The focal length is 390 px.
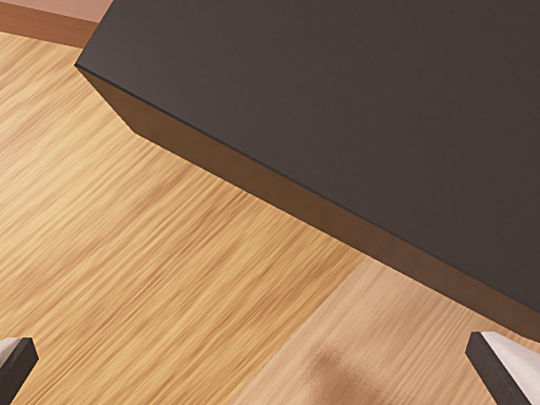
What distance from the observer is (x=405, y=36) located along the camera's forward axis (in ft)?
0.42

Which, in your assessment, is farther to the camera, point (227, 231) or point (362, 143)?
point (227, 231)

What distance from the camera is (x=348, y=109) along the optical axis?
0.12 metres

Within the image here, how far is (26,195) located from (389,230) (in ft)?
0.55

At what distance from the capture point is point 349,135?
0.12 m

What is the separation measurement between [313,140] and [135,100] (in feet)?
0.18

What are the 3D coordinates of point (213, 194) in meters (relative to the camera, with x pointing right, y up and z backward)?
(-0.029, 0.004, -0.199)

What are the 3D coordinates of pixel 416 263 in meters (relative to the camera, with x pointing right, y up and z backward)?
(0.057, -0.024, -0.153)

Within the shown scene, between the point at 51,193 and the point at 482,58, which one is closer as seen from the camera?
the point at 482,58

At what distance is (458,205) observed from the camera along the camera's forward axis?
12.6 centimetres

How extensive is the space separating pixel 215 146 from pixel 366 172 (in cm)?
4.9

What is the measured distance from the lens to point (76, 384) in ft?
0.61

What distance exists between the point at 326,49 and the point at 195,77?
4.2cm

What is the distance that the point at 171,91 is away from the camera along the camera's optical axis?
11.7 cm

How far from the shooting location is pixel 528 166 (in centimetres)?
13.0

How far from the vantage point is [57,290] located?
7.34 inches

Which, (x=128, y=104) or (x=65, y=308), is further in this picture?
(x=65, y=308)
